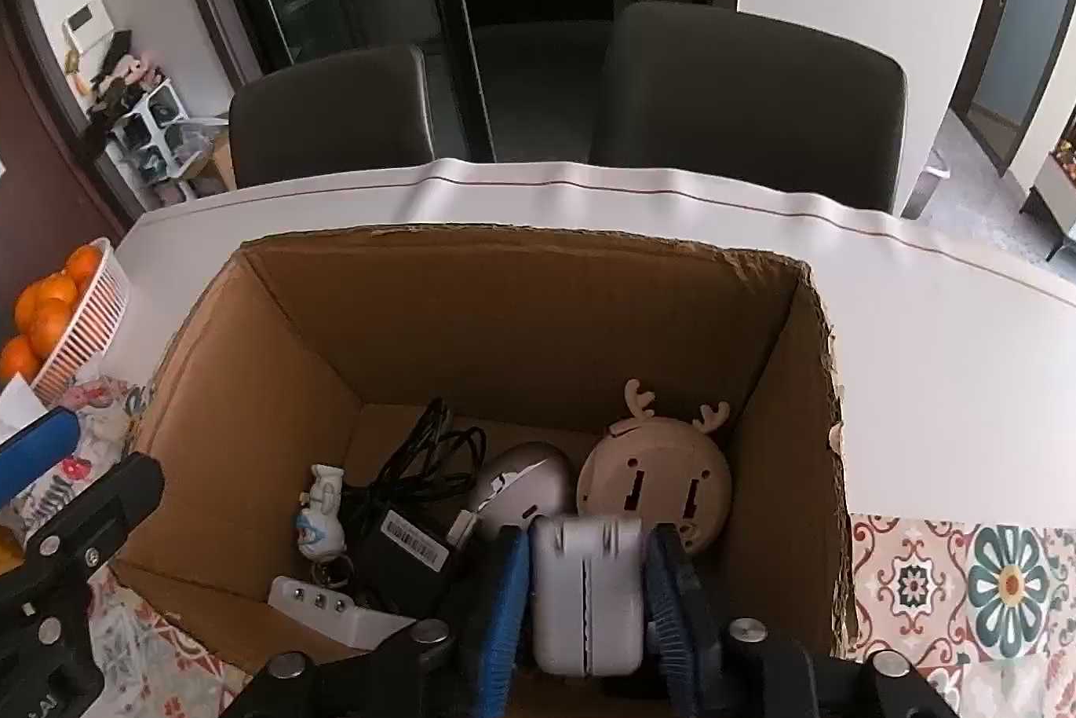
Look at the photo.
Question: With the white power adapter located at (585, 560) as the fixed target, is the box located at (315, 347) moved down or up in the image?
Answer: down

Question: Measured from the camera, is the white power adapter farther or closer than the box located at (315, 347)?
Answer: closer

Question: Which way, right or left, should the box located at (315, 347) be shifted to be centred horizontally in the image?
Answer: right

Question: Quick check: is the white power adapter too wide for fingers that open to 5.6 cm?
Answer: no

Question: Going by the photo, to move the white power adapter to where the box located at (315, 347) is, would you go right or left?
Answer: left

